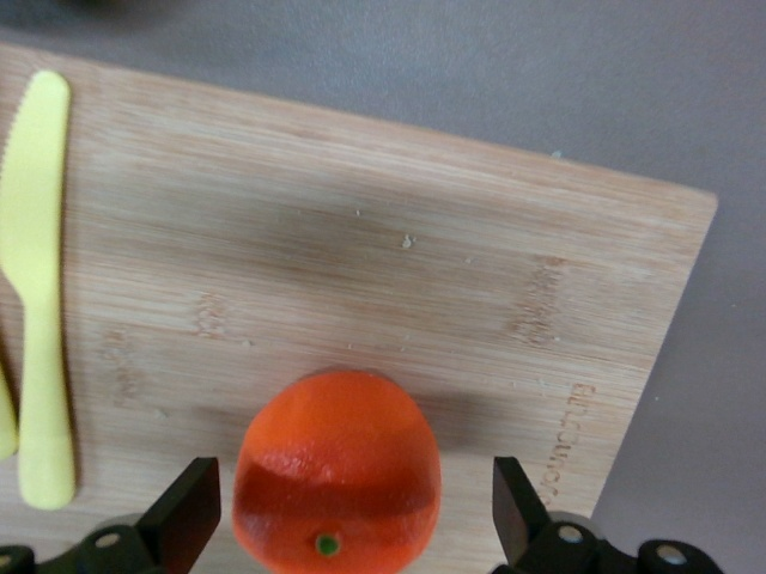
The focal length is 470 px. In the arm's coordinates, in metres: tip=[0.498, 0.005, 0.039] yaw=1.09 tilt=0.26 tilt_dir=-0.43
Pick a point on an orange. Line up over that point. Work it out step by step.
Orange: at (339, 478)
Where the gripper would land: (357, 467)
Offset right in the image ≈ -0.004 m
Offset up in the image ≈ 0.015 m (as if seen from straight overhead; perspective puts the point's pixel below the landing spot)
Image right, in the arm's axes = (cos(yaw), sin(yaw)) = (cos(1.09), sin(1.09)) = (0.462, 0.887)
Image up, in the arm's axes = (-sin(yaw), cos(yaw)) = (-0.887, 0.462)
Move = offset right × image right + offset up × image up = -0.004 × (0.462, 0.887) + 0.015 × (-0.887, 0.462) = (-0.015, 0.003) m
Target = tip + move = (0.498, 0.005) + (-0.015, 0.003) = (0.483, 0.008) m
Length of the move = √((-0.015)² + 0.003²) = 0.015 m
Already lined up (within 0.02 m)? 0.015 < 0.02, so yes
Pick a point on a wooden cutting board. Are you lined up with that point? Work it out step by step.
Wooden cutting board: at (259, 242)
Where the gripper would land: (357, 467)
Offset right in the image ≈ -0.033 m
Offset up in the image ≈ 0.075 m
Image right, in the arm's axes = (cos(yaw), sin(yaw)) = (cos(1.09), sin(1.09)) = (0.462, 0.887)
Image up, in the arm's axes = (-sin(yaw), cos(yaw)) = (-0.887, 0.462)
Move = offset right × image right + offset up × image up = -0.033 × (0.462, 0.887) + 0.075 × (-0.887, 0.462) = (-0.082, 0.005) m
Target = tip + move = (0.498, 0.005) + (-0.082, 0.005) = (0.416, 0.010) m
Length of the move = √((-0.082)² + 0.005²) = 0.082 m
Lined up (within 0.02 m)? 0.082 ≥ 0.02, so no
